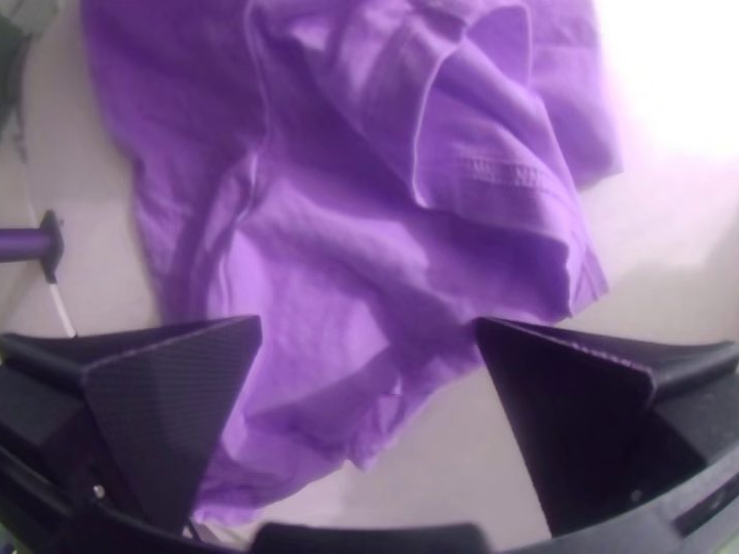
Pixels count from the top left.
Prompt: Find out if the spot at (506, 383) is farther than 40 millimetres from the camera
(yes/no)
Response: Yes.

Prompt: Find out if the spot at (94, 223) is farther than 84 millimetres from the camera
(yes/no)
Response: Yes.

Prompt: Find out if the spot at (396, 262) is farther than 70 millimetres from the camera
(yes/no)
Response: Yes.

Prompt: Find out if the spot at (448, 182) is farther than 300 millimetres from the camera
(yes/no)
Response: No.

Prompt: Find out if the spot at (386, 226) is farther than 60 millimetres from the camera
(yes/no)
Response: Yes.

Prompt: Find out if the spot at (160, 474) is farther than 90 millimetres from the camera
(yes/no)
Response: No.

